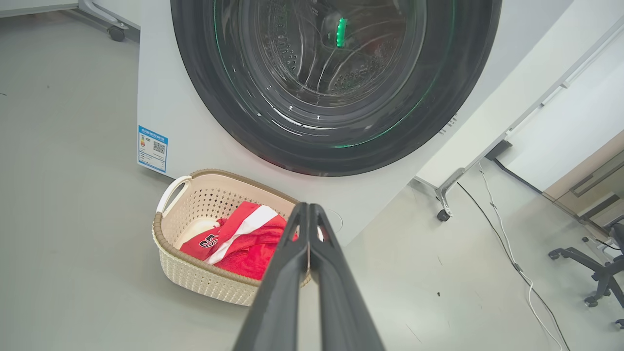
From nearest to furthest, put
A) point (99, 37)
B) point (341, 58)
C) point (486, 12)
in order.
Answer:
1. point (486, 12)
2. point (341, 58)
3. point (99, 37)

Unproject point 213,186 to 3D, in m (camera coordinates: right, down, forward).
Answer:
(-0.207, 0.000, 0.492)

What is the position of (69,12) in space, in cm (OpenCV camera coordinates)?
(-89.1, -63.6, 79.5)

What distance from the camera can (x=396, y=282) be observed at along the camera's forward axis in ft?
2.335

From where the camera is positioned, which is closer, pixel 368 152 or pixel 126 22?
pixel 368 152

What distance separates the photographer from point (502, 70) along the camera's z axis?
375mm

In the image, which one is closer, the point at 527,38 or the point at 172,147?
the point at 527,38

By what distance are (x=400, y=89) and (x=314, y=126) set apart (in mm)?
159

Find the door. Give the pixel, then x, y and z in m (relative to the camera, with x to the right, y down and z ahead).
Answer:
[229, 112], at (-0.156, -0.139, 0.440)

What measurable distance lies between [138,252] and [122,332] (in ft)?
0.419

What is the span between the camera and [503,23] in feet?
1.095

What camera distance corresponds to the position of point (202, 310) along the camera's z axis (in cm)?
40.3

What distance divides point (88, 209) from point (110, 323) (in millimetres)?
205

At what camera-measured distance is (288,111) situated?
1.446 ft

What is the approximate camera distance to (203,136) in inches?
19.76

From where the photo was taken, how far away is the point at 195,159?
535mm

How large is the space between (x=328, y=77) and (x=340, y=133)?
107mm

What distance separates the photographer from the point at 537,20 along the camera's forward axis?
0.325m
